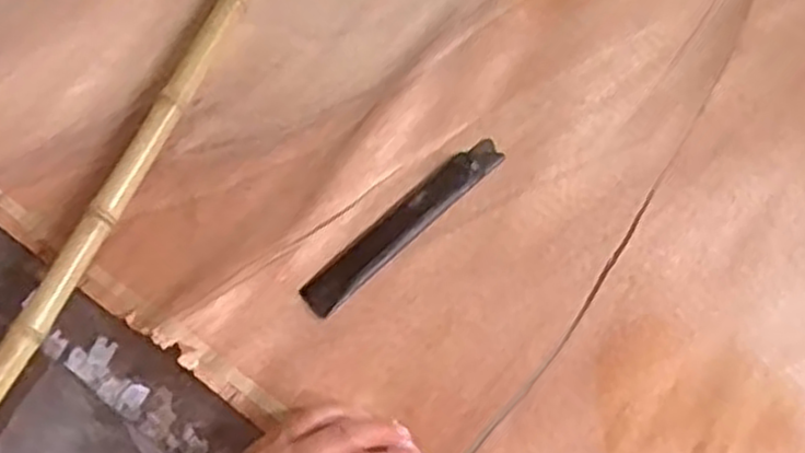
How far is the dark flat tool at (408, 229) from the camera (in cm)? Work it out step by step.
Opposite edges: (309, 306), (494, 143)
Real size across the line of sight ~ 15.3 cm
Size in the image = sqrt((494 - 309)**2 + (306 - 143)**2) = 247 px
Focal length ~ 830 px
Depth = focal length * real size / size in the image = 830 * 15.3 / 247 = 51.4 cm
